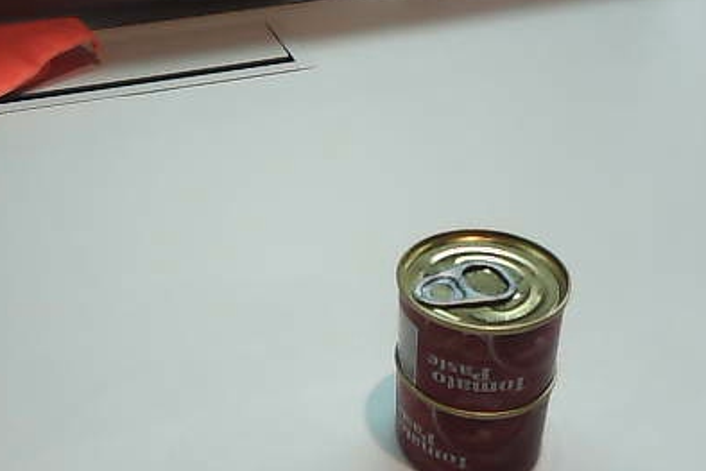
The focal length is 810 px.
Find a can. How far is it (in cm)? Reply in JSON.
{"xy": [482, 292], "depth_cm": 25.5}
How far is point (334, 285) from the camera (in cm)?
38.6
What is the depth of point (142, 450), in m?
0.307
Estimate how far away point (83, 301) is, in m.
0.387
